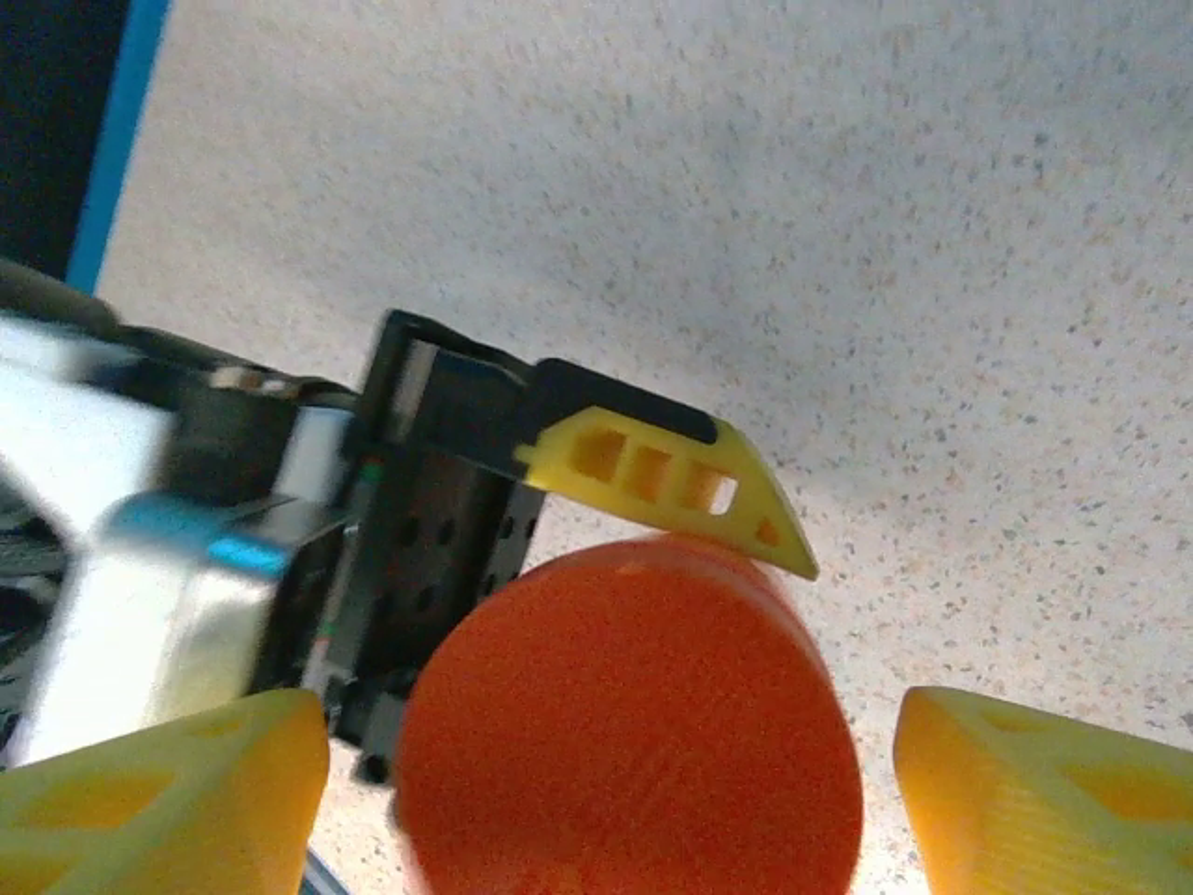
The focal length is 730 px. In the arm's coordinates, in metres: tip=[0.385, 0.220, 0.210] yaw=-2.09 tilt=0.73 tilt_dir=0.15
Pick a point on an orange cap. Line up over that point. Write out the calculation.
Orange cap: pixel (627, 728)
Spot straight below the gripper: (610, 726)
Error right in the image ≈ 0.011 m
Error up in the image ≈ 0.005 m
Image right, in the arm's axes = (cos(yaw), sin(yaw)) = (cos(-2.09), sin(-2.09)) = (-0.496, -0.868)
Image up, in the arm's axes = (-sin(yaw), cos(yaw)) = (0.868, -0.496)
Move = error right × image right + error up × image up = 0.011 × (-0.496, -0.868) + 0.005 × (0.868, -0.496) = (-0.001, -0.012) m
Target = tip + move = (0.385, 0.220) + (-0.001, -0.012) = (0.384, 0.208) m
Distance to move = √((-0.001)² + (-0.012)²) = 0.012 m
Lined up before the move (within 0.02 m)? 0.012 < 0.02, so yes
